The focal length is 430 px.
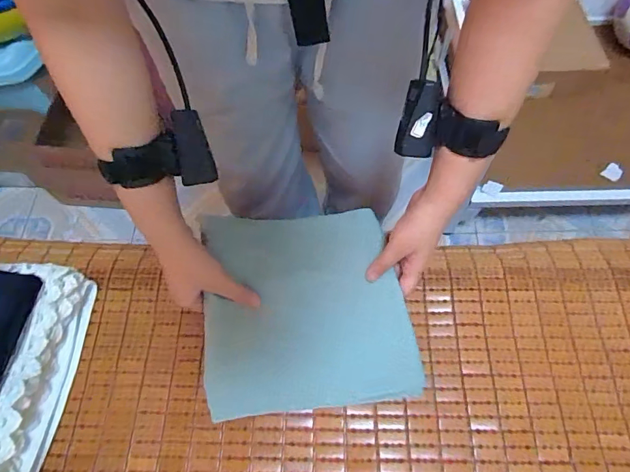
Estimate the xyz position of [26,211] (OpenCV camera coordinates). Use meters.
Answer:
(-0.813, -0.069, 1.197)

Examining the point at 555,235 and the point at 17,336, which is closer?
the point at 17,336

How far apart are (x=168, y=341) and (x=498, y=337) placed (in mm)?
380

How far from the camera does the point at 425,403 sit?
45.6cm

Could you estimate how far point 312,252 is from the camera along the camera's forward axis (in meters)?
0.504

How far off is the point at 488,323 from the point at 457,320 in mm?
35

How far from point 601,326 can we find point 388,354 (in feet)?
0.826

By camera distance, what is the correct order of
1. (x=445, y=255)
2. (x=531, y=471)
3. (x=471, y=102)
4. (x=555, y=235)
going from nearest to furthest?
(x=471, y=102)
(x=531, y=471)
(x=445, y=255)
(x=555, y=235)

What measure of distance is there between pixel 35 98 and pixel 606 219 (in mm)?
1604

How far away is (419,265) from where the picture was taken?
45.7cm

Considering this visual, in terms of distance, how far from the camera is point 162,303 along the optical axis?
1.687 ft

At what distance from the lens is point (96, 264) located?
1.784 ft

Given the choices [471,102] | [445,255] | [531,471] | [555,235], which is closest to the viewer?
[471,102]

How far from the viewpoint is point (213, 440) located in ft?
1.460

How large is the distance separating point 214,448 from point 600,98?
1560 mm

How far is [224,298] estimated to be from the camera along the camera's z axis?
1.508 ft

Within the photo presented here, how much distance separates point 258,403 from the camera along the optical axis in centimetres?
44.4

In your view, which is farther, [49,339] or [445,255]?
[445,255]

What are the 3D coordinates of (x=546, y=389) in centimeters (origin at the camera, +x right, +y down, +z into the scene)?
(25.0, 16.6, 45.9)

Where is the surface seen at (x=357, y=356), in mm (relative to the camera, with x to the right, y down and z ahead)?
(47, 131, 464)

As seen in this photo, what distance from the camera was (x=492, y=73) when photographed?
351 millimetres

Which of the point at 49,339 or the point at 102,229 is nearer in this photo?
the point at 49,339

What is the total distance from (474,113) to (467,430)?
1.048 ft
